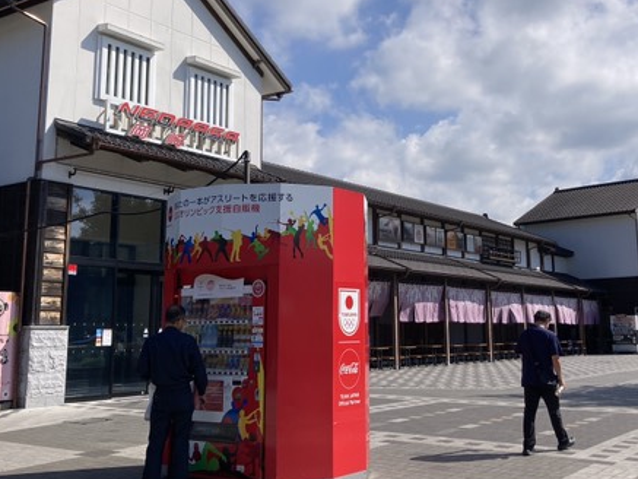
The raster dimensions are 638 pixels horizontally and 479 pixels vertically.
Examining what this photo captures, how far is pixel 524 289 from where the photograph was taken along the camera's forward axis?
33605 millimetres

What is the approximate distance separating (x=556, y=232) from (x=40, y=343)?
3470 centimetres

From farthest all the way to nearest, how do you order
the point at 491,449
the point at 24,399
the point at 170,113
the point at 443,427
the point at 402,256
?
the point at 402,256 > the point at 170,113 > the point at 24,399 > the point at 443,427 > the point at 491,449

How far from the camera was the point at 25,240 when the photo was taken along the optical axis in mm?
15365

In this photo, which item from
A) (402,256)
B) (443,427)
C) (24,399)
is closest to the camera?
(443,427)

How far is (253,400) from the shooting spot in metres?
7.25

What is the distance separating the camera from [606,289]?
4017cm

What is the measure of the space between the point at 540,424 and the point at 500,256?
25.2 meters

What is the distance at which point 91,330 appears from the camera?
16.5 metres

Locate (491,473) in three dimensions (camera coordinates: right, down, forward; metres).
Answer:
(1.81, 2.44, 7.90)

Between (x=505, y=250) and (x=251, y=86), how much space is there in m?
20.3

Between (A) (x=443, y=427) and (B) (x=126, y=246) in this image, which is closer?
(A) (x=443, y=427)

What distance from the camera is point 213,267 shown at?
7667 mm

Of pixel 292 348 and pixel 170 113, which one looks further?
pixel 170 113

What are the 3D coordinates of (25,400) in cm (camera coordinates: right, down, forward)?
(-554, 303, 1496)

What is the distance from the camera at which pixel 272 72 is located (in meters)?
20.9

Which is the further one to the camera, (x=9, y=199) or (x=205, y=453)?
(x=9, y=199)

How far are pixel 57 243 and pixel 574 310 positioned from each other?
91.8ft

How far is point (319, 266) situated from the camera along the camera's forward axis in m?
7.32

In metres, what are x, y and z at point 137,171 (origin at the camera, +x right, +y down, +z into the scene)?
(-4.08, -1.56, 17.25)

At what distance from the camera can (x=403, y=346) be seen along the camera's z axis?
90.5 ft

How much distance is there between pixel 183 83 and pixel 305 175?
11873 millimetres

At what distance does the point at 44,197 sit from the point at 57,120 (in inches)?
64.1
